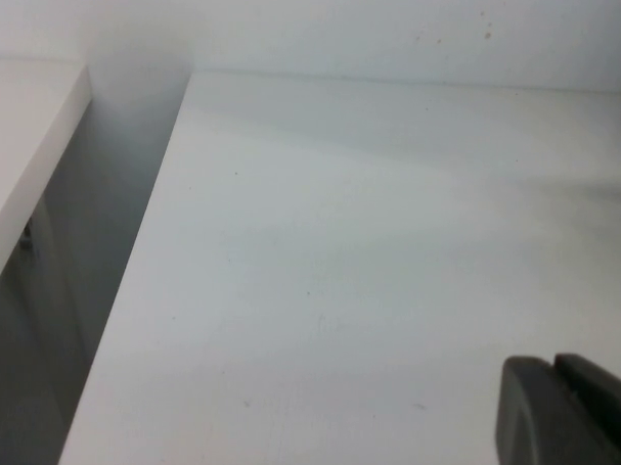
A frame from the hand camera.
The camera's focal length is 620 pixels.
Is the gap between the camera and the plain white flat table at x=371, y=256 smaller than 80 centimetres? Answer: yes
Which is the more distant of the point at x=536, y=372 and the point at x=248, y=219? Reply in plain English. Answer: Of the pair the point at x=536, y=372 and the point at x=248, y=219, the one farther out is the point at x=248, y=219.
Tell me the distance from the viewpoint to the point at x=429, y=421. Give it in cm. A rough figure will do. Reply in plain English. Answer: From the lens, the point at x=429, y=421 is about 29 centimetres away.
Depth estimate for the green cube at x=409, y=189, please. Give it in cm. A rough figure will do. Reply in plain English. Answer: I'd need a view that shows the green cube, and this one doesn't.
